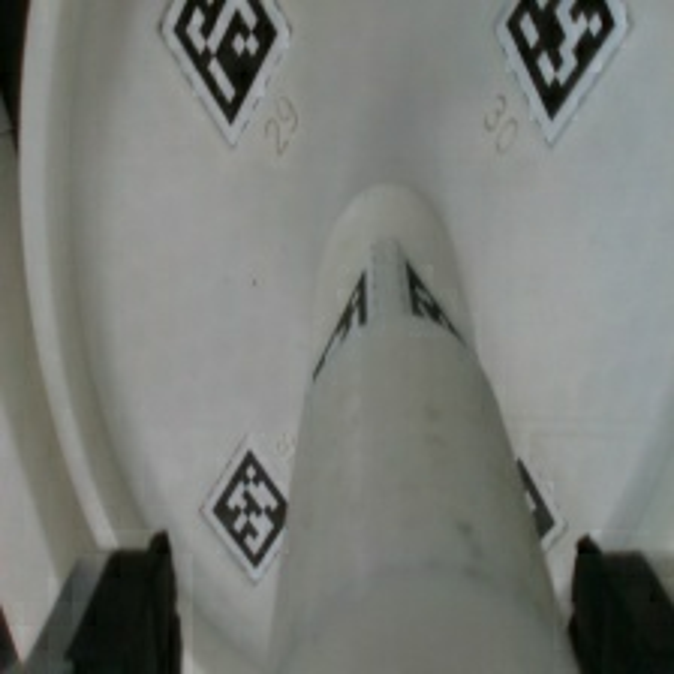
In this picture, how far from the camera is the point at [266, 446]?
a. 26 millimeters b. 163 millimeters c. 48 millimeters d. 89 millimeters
b.
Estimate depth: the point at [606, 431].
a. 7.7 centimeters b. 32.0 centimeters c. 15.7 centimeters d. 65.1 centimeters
c.
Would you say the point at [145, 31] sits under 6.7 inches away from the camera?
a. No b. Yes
b.
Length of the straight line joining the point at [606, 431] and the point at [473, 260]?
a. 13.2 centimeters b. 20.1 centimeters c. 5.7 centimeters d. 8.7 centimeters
c.
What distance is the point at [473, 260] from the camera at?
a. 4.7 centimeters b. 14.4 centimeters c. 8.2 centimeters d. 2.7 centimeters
b.
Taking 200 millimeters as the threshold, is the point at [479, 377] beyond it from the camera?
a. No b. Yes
a.
